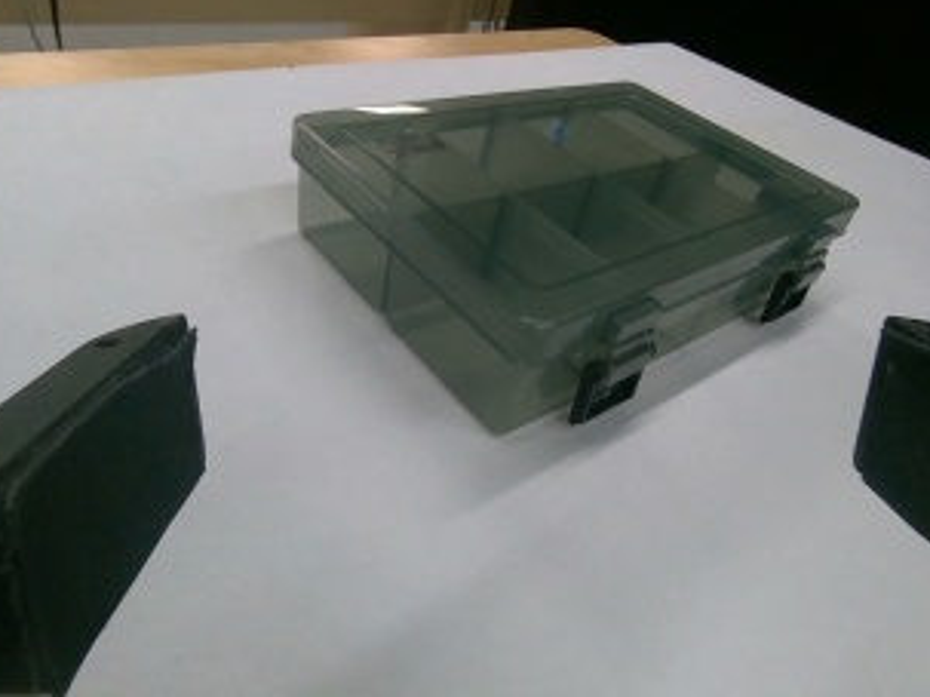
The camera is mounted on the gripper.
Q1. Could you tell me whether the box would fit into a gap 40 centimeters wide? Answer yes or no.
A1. yes

